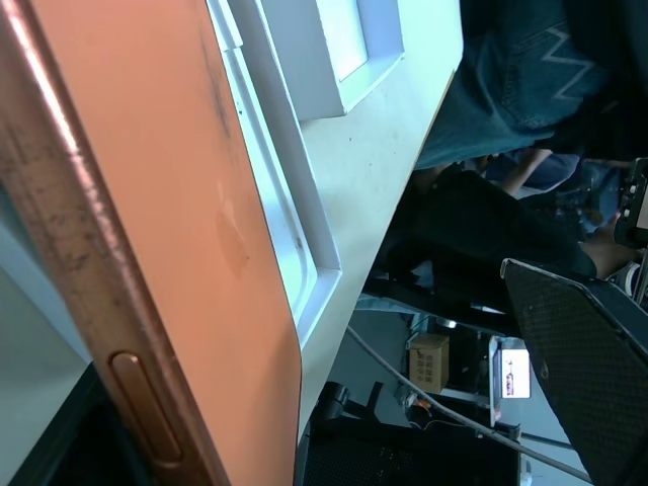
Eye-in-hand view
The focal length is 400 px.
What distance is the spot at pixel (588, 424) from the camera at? Depth: 6.7 cm.
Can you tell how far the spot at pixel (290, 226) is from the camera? That's 18.5 cm.
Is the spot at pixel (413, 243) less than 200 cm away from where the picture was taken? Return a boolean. True
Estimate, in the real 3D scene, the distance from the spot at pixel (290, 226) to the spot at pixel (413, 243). Just about 68.3 cm.
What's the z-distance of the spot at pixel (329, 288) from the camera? It's 20.9 cm away.
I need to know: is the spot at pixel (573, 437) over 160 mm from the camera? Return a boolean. False
